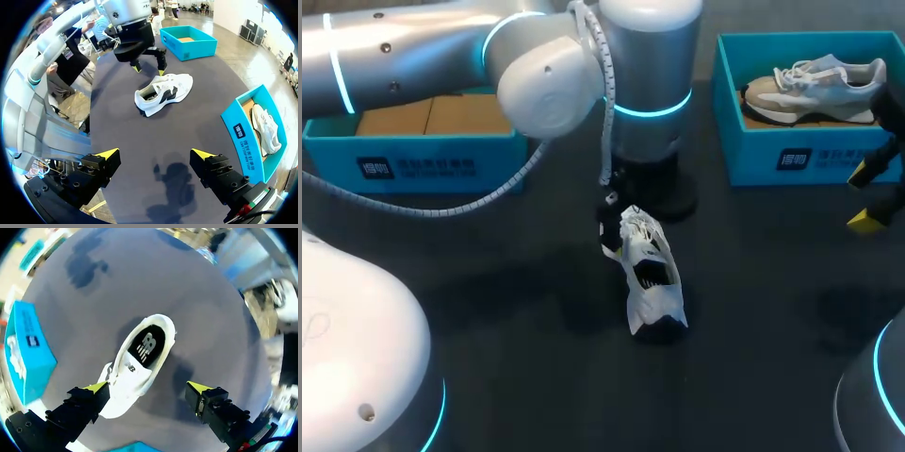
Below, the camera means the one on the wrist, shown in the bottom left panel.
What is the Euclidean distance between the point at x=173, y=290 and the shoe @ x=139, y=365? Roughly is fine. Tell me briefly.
~9 inches
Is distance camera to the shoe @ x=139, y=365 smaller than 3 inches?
nope
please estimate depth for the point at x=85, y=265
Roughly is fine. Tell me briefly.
Roughly 11 inches.
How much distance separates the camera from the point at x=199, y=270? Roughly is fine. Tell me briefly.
10 inches, roughly.
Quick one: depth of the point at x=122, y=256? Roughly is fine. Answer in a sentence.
It's roughly 11 inches from the lens.
